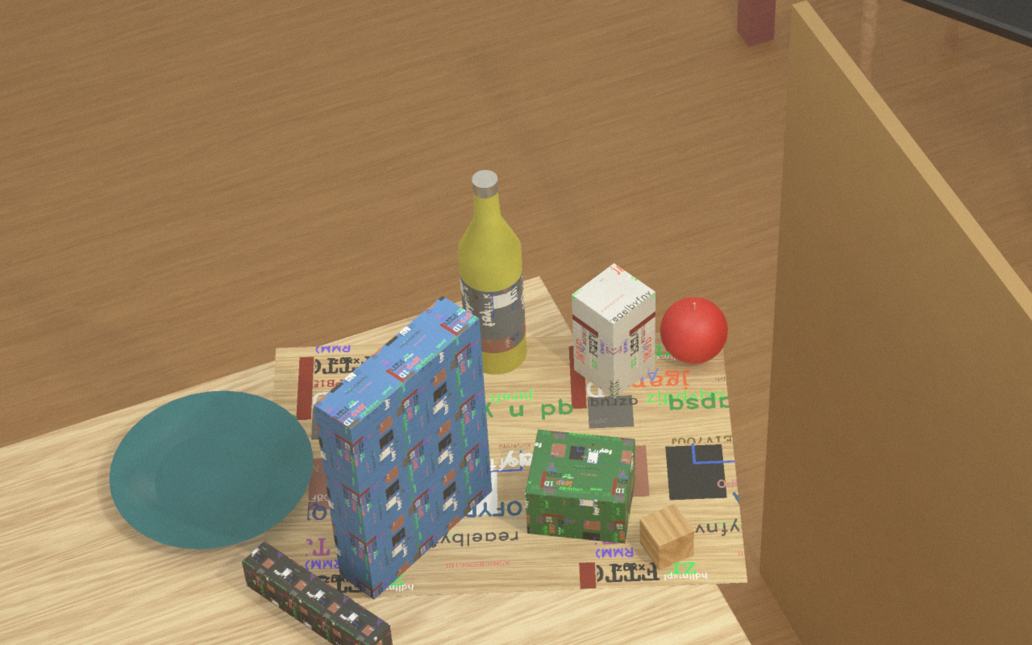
**Question:** Roughly how far is the spot at (710, 326) from the block at pixel (667, 537) in the actual scene?
A: 0.15 m B: 0.07 m C: 0.66 m D: 0.31 m
**Answer:** D

**Question:** i need the depth for the box at pixel (405, 446)
A: 2.65 m B: 1.57 m C: 4.49 m
**Answer:** A

**Question:** Checking: how far is the block at pixel (667, 537) from my camera right now?
A: 10.77 m B: 21.31 m C: 5.45 m D: 2.75 m
**Answer:** D

**Question:** What is the Euclidean distance between the box at pixel (405, 446) and the spot at (722, 297)?
A: 1.65 m B: 2.58 m
**Answer:** A

